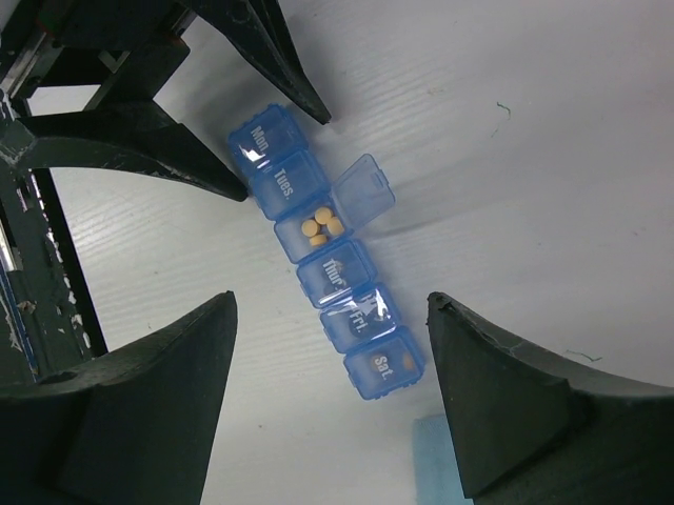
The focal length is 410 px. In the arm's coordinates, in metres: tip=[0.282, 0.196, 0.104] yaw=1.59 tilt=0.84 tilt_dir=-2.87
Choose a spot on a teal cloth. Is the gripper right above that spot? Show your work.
Teal cloth: pixel (436, 468)
Spot straight below the gripper: (368, 274)
Offset right in the image: about 0.039 m
Offset up in the image: about -0.111 m
Image right, in the arm's axes = (cos(yaw), sin(yaw)) = (cos(1.59), sin(1.59)) = (-0.019, 1.000)
Image up, in the arm's axes = (-sin(yaw), cos(yaw)) = (-1.000, -0.019)
Move = offset right * image right + offset up * image up = 0.039 * (-0.019, 1.000) + (-0.111) * (-1.000, -0.019) = (0.110, 0.041) m
New position = tip + move = (0.282, 0.196) + (0.110, 0.041) = (0.392, 0.237) m
Distance to move = sqrt(0.110^2 + 0.041^2) = 0.117 m
Lined up (within 0.02 m)? 0.117 >= 0.02, so no
